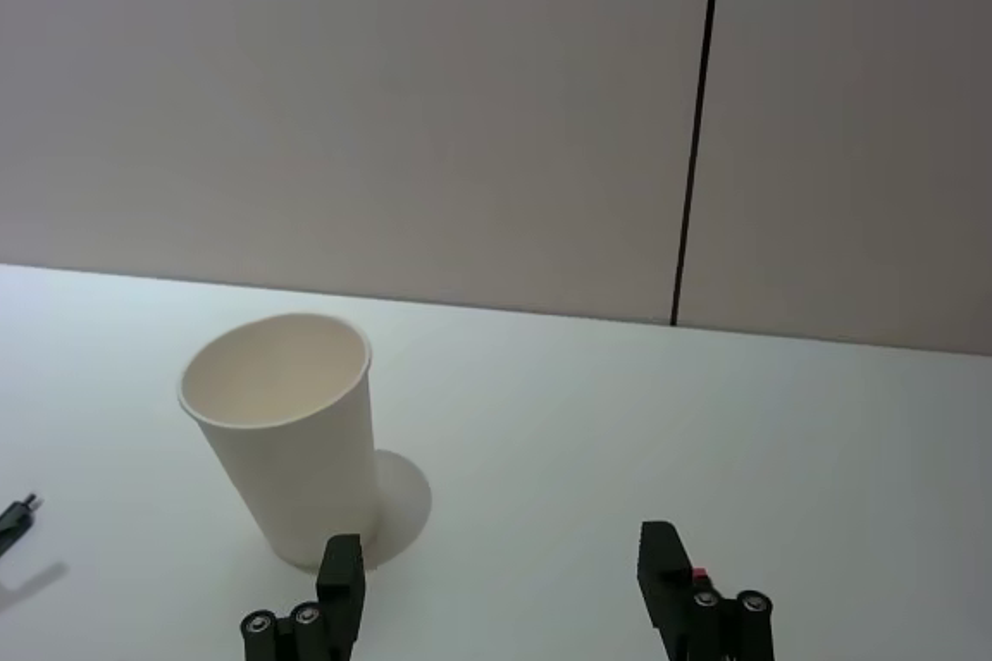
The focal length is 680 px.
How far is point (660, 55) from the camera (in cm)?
40.1
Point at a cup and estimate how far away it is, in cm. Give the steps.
Position in the image: (274, 393)
Endpoints: (245, 326), (375, 531)
Apparent size = sqrt((375 - 245)**2 + (531 - 326)**2) = 243 px
Actual size ~ 12.9 cm
Distance from the camera = focal length * actual size / apparent size = 680 * 12.9 / 243 = 36.1 cm
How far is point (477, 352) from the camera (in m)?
0.502
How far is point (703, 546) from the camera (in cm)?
35.8
